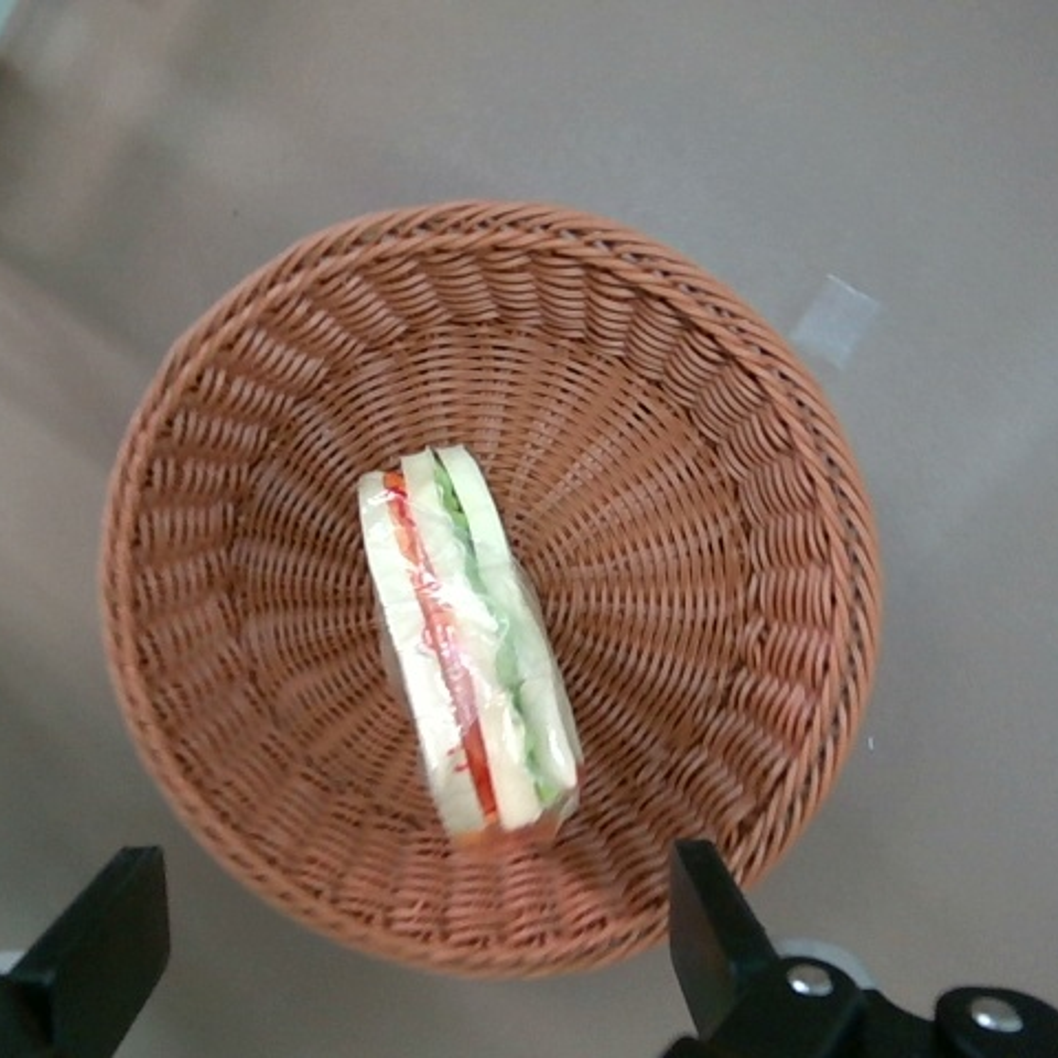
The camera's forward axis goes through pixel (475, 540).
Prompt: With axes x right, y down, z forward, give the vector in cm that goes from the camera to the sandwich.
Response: [-0.4, 3.6, 27.9]

